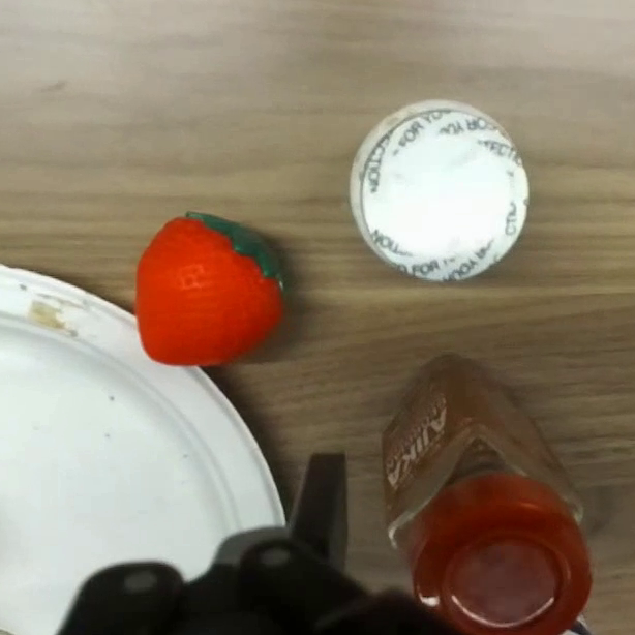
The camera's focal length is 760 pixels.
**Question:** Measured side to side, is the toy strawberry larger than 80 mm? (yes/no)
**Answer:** no

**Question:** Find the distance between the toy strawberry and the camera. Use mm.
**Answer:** 223 mm

